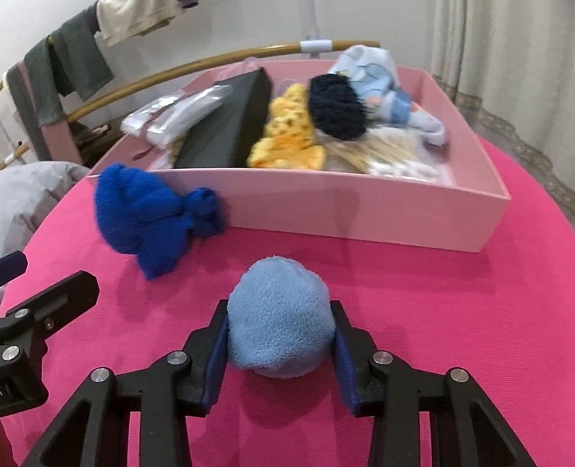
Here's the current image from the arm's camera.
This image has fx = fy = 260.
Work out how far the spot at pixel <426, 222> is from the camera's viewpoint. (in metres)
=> Around 0.130 m.
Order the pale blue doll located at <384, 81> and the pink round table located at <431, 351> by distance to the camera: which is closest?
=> I'd say the pink round table.
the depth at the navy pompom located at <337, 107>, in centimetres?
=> Maybe 16.7 cm.
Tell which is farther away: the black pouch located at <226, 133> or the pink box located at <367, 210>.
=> The black pouch, by depth.
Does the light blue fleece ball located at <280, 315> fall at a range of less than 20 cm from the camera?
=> Yes
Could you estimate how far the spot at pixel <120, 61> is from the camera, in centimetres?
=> Somewhere near 101.1 cm.
